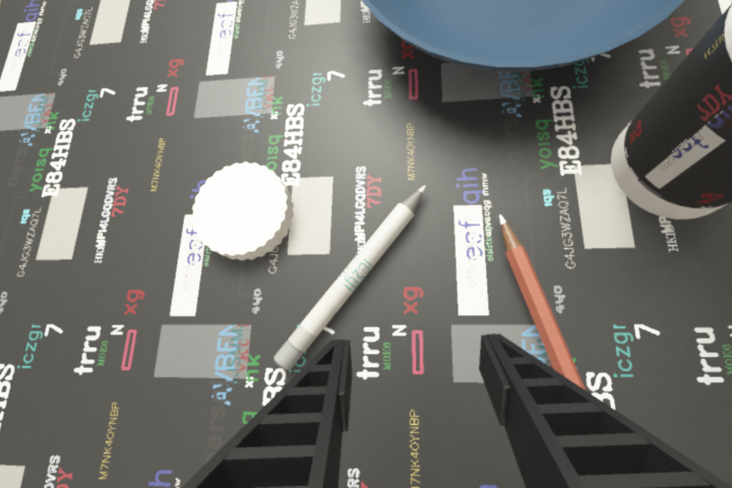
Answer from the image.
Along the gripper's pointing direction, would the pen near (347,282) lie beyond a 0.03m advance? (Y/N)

Y

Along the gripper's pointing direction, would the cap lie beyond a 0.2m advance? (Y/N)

N

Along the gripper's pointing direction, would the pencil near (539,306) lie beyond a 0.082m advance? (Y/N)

N

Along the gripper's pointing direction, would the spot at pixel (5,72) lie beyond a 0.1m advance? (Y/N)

Y

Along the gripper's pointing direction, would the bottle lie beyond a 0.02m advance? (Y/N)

Y

